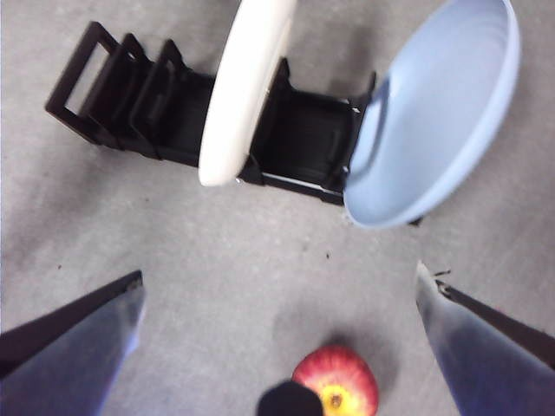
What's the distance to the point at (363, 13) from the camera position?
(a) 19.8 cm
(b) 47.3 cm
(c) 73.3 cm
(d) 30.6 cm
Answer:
(b)
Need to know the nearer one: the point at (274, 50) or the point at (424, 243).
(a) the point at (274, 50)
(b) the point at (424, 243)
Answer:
(a)
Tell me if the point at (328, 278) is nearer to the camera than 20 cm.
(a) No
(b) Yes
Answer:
(a)
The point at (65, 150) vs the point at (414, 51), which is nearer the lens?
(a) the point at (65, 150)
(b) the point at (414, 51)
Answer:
(b)
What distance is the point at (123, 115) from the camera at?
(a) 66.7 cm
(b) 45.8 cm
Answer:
(b)
